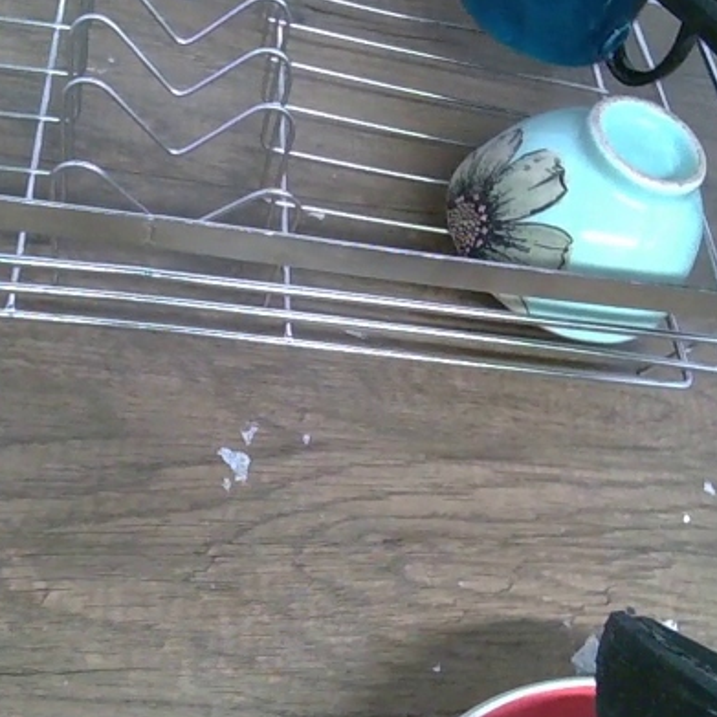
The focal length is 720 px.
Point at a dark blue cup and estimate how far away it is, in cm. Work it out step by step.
Location: (563, 10)
Edge pixels: (470, 11), (637, 11)
Size in pixels = 637 − 470 = 167 px
Physical size ≈ 7.5 cm
Depth = focal length × physical size ÷ size in pixels = 720 × 7.5 ÷ 167 = 32.3 cm
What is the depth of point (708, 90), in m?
0.474
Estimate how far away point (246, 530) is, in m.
0.283
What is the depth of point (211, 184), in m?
0.352
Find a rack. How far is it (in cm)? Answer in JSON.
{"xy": [191, 147], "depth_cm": 35.8}
